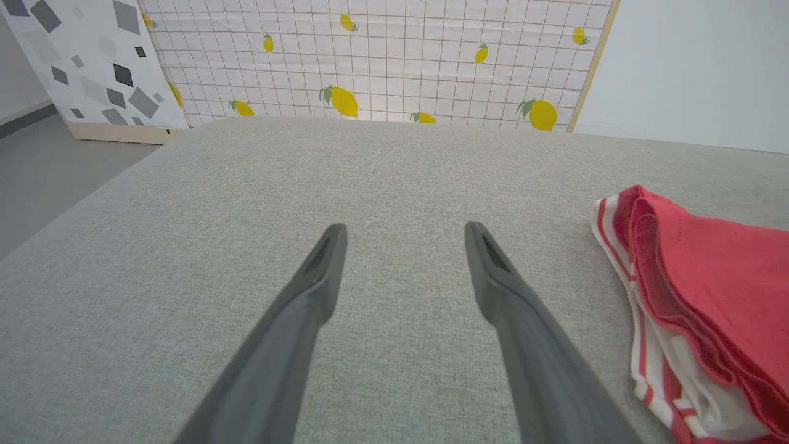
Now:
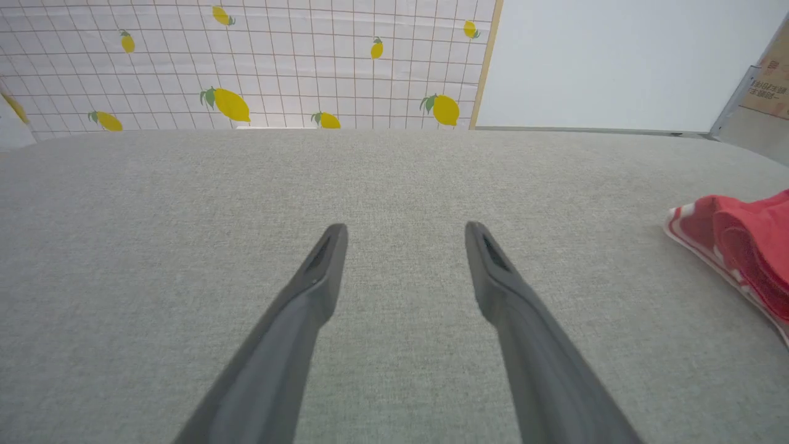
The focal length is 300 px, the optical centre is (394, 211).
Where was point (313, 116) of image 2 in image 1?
[412, 115]
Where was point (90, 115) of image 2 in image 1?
[230, 103]
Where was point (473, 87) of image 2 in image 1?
[575, 94]
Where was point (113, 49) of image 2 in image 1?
[256, 49]
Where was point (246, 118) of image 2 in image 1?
[355, 114]
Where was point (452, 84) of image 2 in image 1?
[553, 90]
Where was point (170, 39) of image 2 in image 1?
[302, 42]
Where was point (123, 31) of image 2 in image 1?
[266, 34]
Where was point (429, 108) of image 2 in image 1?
[525, 113]
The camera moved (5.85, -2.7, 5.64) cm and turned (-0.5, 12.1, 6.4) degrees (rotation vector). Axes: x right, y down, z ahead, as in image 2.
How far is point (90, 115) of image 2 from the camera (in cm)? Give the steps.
Match in image 1: (230, 103)
Lens distortion: too large to triangulate
Estimated depth: about 76.0 cm
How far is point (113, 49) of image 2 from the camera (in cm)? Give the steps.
Match in image 1: (256, 49)
Lens distortion: too large to triangulate
Estimated depth: about 67.4 cm
